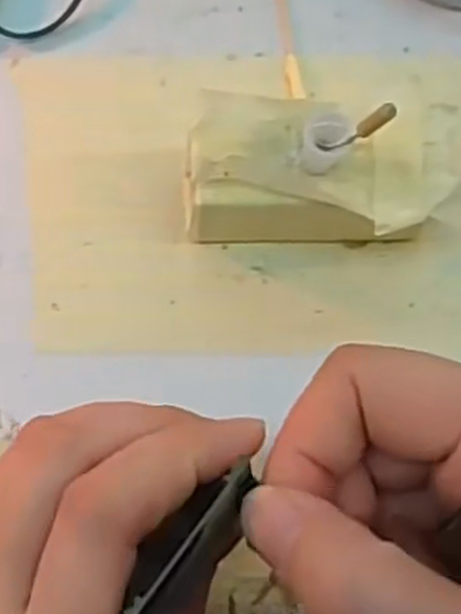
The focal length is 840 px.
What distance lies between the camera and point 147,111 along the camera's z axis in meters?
0.300

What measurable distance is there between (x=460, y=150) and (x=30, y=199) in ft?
0.489

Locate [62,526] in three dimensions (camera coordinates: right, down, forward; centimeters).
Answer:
(-3.5, 4.5, 16.9)

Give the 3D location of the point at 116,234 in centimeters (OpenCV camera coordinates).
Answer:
(-3.9, -2.4, 28.8)

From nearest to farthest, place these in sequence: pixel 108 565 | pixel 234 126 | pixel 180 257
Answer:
1. pixel 108 565
2. pixel 234 126
3. pixel 180 257

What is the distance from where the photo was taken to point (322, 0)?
320 mm

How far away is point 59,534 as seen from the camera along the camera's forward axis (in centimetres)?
16.9

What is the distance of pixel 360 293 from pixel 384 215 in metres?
0.037

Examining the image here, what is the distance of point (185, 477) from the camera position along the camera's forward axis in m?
0.175

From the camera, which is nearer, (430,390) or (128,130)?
(430,390)

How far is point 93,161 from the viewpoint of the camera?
293mm

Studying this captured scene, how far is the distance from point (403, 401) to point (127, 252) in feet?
0.459

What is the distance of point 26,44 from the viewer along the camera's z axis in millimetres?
304

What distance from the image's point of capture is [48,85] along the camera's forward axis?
0.300 metres

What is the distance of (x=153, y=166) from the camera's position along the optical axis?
0.295 meters

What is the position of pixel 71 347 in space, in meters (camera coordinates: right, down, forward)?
(-0.052, 0.014, 0.275)

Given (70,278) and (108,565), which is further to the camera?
(70,278)

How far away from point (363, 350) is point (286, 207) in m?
0.086

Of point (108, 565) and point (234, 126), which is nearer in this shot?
point (108, 565)

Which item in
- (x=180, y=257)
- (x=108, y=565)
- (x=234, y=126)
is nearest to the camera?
(x=108, y=565)

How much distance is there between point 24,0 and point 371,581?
0.245 meters

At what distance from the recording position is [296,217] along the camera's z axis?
261 mm

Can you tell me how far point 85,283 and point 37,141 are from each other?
0.178 feet
